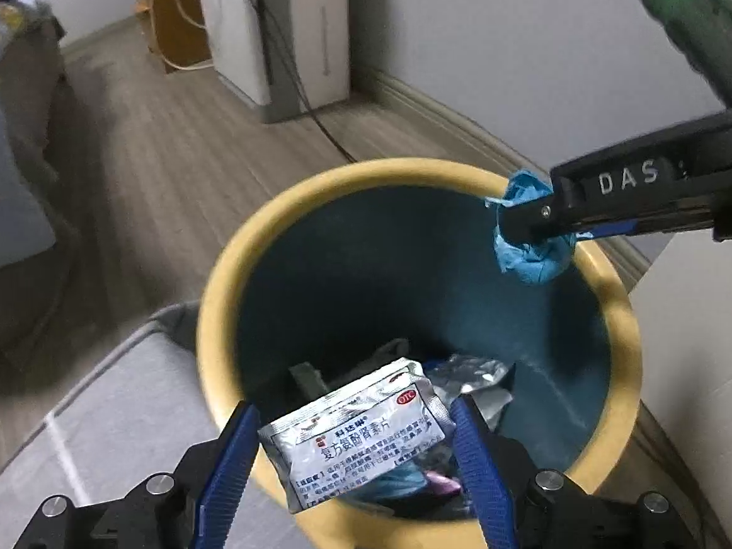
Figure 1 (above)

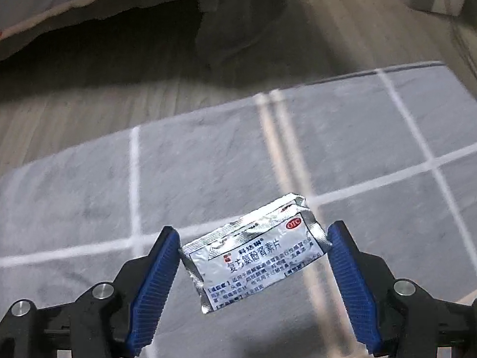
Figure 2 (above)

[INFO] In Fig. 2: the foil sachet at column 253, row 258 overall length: 5 cm
